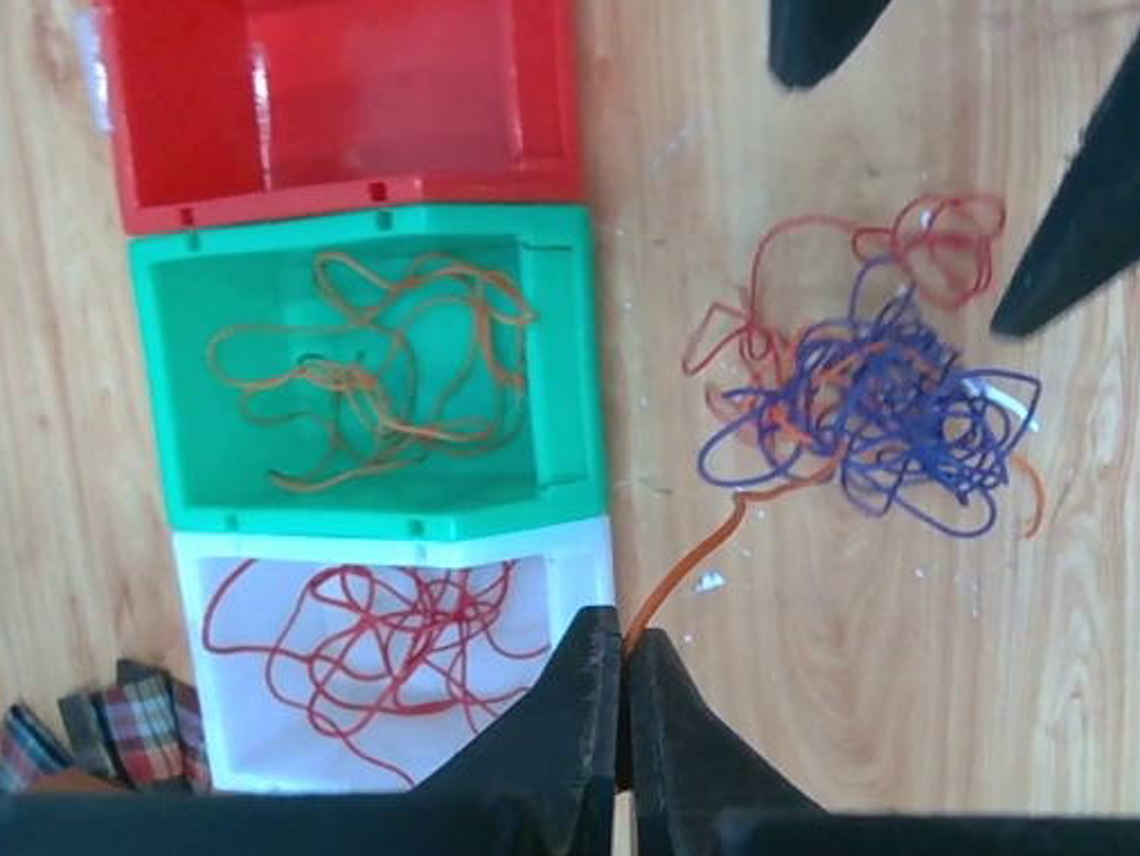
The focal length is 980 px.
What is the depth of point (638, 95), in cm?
38.2
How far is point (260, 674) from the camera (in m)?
0.44
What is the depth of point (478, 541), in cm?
36.7
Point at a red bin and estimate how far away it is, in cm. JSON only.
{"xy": [323, 86], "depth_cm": 42.7}
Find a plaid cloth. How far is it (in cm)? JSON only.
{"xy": [25, 758], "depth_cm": 58.0}
